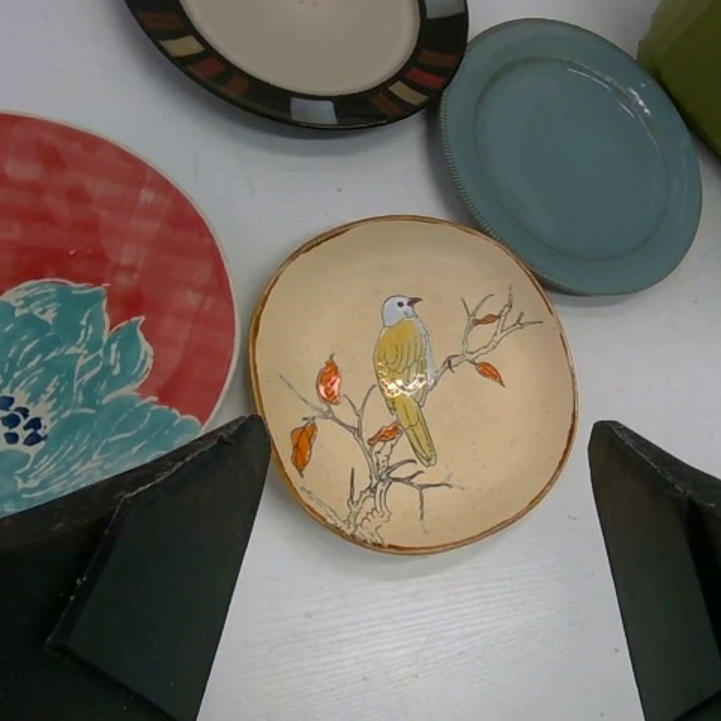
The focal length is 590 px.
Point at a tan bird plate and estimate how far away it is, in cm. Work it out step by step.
Position in the image: (413, 383)
Endpoints: (372, 218), (454, 547)
Apparent span = √((454 - 372)² + (547 - 218)²) = 339 px
Real span ≈ 19.5 cm
Depth = focal length · real span / apparent span = 590 · 19.5 / 339 = 33.9 cm
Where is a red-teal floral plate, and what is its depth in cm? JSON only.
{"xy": [83, 301], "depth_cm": 29.9}
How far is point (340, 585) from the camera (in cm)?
32.1
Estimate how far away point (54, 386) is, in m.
0.286
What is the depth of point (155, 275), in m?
0.309
